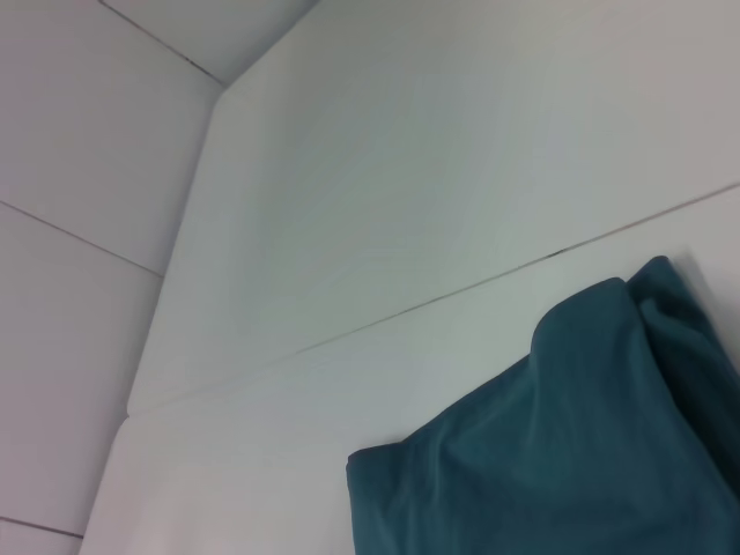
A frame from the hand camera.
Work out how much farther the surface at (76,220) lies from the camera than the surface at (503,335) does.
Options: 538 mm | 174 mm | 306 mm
538 mm

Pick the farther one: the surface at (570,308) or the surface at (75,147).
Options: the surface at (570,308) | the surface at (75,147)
the surface at (75,147)

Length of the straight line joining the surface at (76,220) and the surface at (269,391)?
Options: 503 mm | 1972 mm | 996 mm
503 mm

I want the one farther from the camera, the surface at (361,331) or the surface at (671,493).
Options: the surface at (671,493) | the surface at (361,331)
the surface at (361,331)

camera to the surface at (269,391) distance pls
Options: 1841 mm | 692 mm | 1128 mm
692 mm

